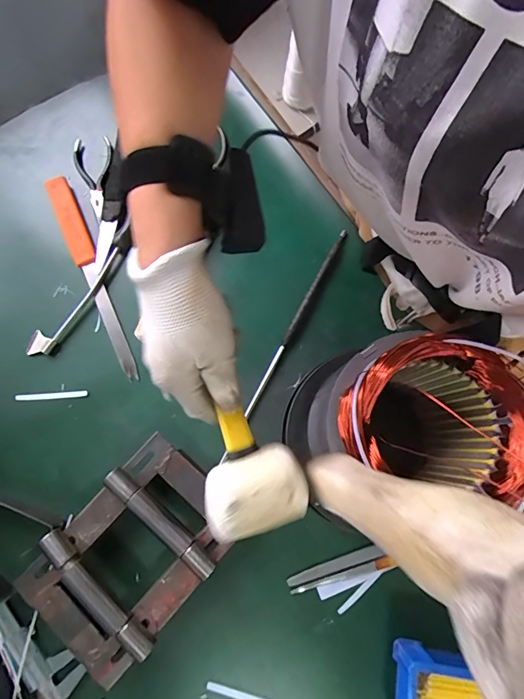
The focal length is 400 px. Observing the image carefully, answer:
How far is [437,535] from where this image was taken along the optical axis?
0.121m

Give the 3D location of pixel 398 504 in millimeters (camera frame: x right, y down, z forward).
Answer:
(52, 59, 155)

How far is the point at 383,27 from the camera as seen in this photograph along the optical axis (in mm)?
160

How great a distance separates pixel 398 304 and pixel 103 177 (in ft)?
1.313

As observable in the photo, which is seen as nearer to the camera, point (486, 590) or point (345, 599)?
point (486, 590)

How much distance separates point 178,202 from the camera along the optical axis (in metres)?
0.243

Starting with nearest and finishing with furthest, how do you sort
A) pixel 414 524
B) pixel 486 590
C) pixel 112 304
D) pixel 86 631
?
1. pixel 486 590
2. pixel 414 524
3. pixel 86 631
4. pixel 112 304

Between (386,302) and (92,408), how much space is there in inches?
13.37

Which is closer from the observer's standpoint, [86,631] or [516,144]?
[516,144]

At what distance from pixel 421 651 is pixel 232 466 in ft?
1.004

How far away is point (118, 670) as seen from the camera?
37.8 cm

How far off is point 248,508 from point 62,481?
0.270m

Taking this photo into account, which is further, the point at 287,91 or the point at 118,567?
the point at 287,91

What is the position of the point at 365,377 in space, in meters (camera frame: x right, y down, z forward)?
(0.076, 0.021, 0.297)

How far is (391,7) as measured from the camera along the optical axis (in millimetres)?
155

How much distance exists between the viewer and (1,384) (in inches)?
18.50

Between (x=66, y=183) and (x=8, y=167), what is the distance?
9.4 centimetres

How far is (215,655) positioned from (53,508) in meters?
0.223

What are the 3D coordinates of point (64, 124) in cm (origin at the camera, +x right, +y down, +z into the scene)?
(-26.6, -30.4, 54.6)

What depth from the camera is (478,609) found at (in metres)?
0.081

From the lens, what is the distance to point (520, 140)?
0.152 metres

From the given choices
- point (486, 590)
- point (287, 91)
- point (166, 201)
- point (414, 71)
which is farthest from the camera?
point (287, 91)

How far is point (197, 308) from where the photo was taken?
9.73 inches
